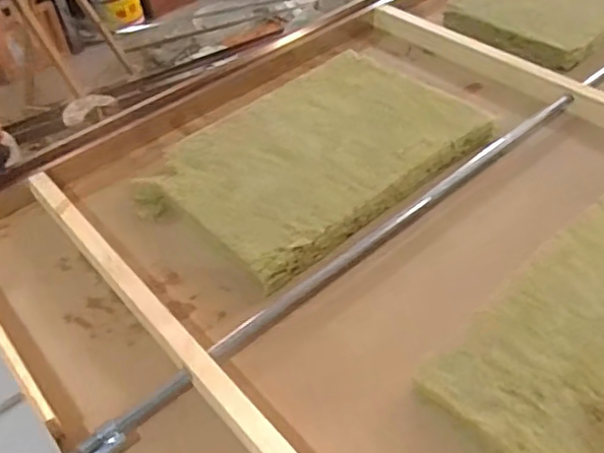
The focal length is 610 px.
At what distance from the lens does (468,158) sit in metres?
0.960

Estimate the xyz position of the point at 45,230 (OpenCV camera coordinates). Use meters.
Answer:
(-0.384, 0.005, 0.913)

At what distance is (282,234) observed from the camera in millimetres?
785

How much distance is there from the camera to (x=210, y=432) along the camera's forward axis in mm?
660

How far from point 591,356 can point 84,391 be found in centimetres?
55.7

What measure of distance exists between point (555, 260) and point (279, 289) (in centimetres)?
34.1

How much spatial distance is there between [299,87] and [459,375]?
60.4cm

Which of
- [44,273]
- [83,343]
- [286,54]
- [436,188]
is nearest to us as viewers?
[83,343]

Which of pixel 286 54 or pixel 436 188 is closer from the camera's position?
pixel 436 188

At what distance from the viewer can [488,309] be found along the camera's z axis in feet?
2.229

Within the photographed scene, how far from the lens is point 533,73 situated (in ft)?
3.465

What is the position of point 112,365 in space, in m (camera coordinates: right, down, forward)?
(-0.226, 0.166, 0.728)

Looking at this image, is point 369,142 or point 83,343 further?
point 369,142

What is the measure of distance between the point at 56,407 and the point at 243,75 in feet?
2.215

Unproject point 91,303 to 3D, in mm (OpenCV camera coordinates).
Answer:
(-279, 102, 808)

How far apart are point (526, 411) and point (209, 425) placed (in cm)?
32.8

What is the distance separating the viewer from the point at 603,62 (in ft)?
3.757

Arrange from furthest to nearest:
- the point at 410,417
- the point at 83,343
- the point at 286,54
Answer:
the point at 286,54 > the point at 83,343 > the point at 410,417

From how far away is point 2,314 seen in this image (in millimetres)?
794

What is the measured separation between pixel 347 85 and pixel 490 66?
0.923 ft

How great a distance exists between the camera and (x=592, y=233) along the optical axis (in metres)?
0.744

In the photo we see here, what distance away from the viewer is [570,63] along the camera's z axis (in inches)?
43.56

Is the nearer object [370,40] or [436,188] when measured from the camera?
[436,188]
